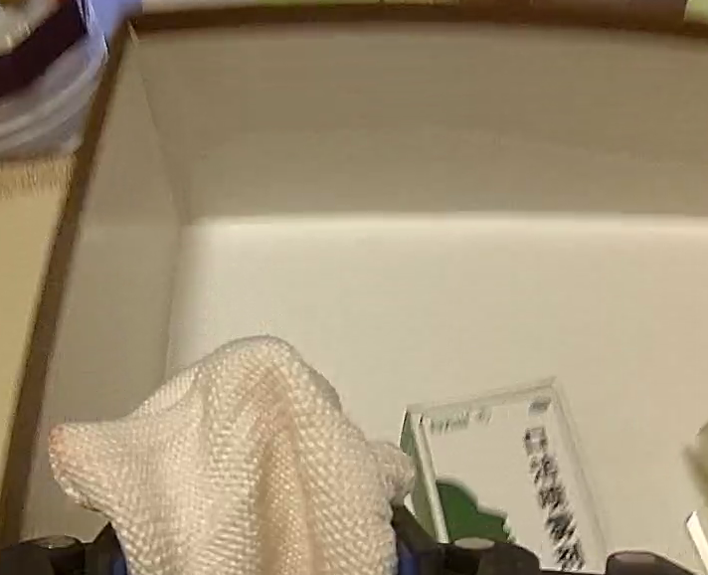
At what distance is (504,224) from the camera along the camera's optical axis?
0.328m

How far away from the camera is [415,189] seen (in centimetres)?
31.3

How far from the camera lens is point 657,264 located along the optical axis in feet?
1.045

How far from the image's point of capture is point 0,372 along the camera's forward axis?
59.4cm

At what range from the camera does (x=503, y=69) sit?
0.845ft

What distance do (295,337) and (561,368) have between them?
0.354 ft

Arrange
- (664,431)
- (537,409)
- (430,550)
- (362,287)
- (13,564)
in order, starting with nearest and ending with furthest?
1. (13,564)
2. (430,550)
3. (537,409)
4. (664,431)
5. (362,287)

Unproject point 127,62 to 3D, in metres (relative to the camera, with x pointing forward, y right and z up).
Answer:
(0.232, -0.074, 0.076)

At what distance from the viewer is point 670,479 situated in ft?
0.860

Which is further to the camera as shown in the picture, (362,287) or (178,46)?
(362,287)

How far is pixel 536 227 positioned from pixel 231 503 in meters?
0.240

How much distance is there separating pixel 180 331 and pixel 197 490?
0.179 m

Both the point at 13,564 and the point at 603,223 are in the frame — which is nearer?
the point at 13,564

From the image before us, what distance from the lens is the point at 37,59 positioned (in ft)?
2.696

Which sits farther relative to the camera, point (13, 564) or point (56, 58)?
point (56, 58)

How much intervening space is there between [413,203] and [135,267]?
0.128 meters

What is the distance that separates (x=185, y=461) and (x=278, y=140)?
0.598ft

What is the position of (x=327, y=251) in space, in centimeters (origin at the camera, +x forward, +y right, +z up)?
(31.9, -1.1, 1.6)

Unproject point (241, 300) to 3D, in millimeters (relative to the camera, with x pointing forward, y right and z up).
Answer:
(304, -47, -5)

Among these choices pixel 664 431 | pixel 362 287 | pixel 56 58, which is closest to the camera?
pixel 664 431

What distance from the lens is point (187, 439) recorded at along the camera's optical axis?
0.128 m

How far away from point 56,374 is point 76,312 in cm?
2.2

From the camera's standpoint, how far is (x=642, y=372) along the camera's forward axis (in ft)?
0.945
